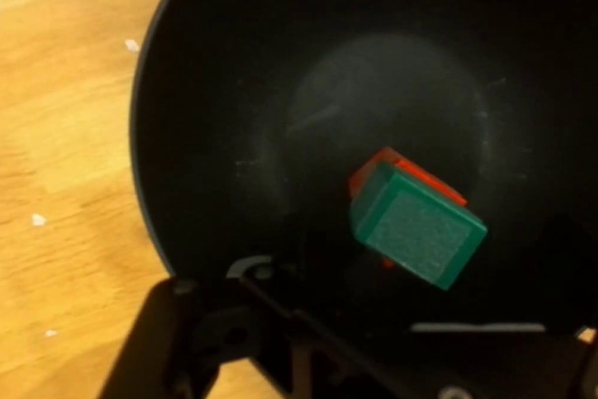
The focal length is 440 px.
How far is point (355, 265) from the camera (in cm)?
19.7
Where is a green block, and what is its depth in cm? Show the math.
Location: (409, 223)
Opposite edges: (393, 260), (436, 190)
Size in pixels = √((436 - 393)² + (260 - 190)²) = 82 px
Real size ≈ 2.6 cm
Depth = focal length × real size / size in pixels = 440 × 2.6 / 82 = 14.0 cm
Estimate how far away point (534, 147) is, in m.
0.19
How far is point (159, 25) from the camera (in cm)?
12.8
